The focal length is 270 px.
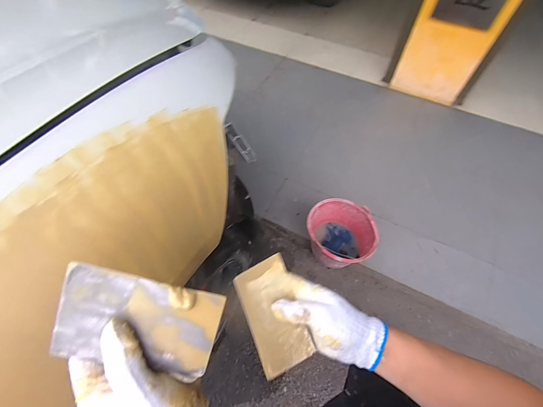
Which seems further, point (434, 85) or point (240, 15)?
point (240, 15)

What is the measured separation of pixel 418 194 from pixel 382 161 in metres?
0.281

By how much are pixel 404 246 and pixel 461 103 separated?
1.066 meters

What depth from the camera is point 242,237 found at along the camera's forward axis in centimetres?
95.8

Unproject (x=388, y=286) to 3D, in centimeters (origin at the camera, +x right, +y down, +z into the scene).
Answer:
(55.1, 39.2, 128.9)

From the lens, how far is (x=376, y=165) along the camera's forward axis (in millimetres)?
1648

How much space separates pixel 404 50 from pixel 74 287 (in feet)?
6.751

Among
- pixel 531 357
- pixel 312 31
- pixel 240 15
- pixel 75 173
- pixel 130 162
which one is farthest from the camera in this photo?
pixel 240 15

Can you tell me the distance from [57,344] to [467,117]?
2.198m

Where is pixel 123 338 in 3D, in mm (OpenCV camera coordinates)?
(-121, 111, 224)

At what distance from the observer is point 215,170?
56.7 centimetres

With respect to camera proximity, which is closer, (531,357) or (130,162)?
(130,162)

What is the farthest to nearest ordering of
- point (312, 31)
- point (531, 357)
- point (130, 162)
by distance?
1. point (312, 31)
2. point (531, 357)
3. point (130, 162)

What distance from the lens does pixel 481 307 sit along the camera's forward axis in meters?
1.245

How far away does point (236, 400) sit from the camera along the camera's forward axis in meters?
1.067

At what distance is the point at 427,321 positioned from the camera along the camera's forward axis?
1.197 m

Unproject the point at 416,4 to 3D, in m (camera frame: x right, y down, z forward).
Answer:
(0.815, -1.122, 1.536)

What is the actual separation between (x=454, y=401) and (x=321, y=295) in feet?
0.620

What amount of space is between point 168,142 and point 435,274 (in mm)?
1382

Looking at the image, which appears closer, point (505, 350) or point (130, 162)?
point (130, 162)

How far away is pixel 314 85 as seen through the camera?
182.0 centimetres

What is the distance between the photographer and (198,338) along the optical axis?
261 millimetres

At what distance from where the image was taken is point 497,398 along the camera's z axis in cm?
30.4
